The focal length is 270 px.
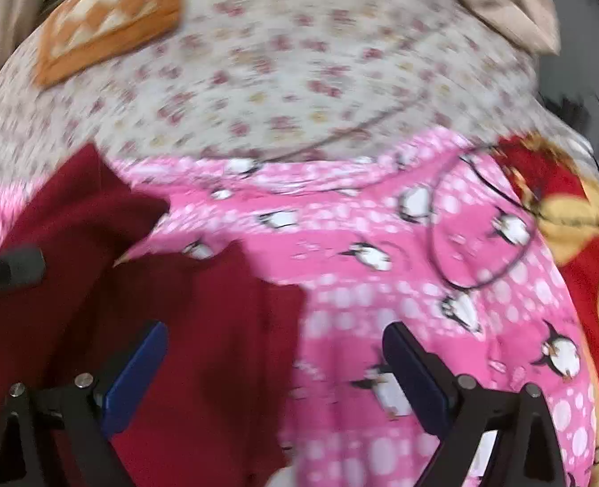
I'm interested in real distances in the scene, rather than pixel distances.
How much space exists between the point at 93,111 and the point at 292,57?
39.3cm

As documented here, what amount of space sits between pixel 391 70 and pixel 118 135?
0.482 meters

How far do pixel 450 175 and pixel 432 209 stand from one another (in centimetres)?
5.9

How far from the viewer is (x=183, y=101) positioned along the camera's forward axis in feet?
1.243

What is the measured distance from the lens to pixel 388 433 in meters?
0.135

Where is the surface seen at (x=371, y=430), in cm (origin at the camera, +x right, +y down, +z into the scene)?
(4.8, 11.6, 13.8)

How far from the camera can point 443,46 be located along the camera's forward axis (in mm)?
340

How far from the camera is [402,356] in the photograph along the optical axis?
94mm

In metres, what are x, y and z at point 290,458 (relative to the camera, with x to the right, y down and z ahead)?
(-0.002, 0.135, 0.132)

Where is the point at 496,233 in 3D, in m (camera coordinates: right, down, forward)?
(0.204, -0.011, 0.226)

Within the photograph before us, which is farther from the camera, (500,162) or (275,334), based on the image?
(500,162)

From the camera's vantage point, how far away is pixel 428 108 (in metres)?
0.364

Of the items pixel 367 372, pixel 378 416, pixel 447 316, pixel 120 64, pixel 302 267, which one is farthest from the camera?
pixel 120 64

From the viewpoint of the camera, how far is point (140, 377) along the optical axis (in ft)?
0.247

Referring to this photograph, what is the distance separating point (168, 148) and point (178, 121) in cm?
5.1

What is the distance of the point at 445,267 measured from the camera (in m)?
0.248

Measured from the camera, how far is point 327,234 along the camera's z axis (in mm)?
303

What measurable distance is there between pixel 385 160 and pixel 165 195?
1.105 feet

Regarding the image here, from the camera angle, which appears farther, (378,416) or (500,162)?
(500,162)

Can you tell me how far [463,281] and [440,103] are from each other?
30.4 cm

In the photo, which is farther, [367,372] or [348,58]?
[348,58]

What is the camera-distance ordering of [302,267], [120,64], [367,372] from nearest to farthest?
1. [367,372]
2. [302,267]
3. [120,64]

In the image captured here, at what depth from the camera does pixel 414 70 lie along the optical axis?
14.05 inches
